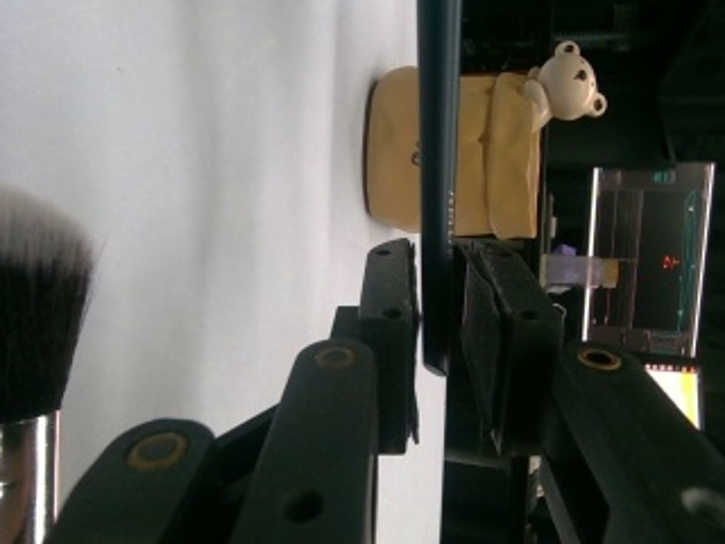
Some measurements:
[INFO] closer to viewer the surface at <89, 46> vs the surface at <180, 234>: The surface at <89, 46>.
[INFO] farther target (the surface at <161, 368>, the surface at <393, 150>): The surface at <393, 150>.
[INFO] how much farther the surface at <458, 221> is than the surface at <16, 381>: 15.1 cm.
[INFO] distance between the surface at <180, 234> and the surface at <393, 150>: 12.0 cm.
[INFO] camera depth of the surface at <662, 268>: 169.9 cm.
